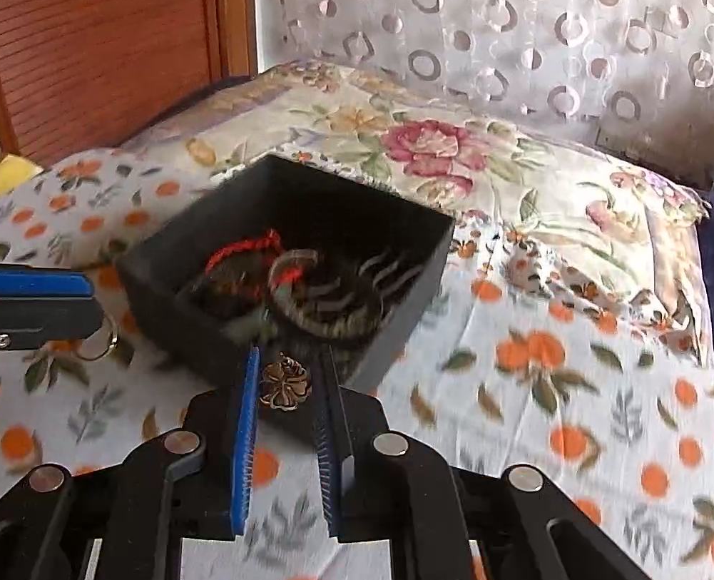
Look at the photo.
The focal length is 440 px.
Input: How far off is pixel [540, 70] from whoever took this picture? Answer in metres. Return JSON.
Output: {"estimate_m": 1.598}
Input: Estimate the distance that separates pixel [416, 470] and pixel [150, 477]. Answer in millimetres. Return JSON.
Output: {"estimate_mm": 48}
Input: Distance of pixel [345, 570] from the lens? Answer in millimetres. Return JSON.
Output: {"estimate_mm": 152}
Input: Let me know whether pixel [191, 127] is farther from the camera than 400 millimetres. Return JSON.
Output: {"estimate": true}
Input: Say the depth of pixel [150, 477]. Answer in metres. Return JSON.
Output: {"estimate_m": 0.066}
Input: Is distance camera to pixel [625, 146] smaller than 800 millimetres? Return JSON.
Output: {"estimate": false}
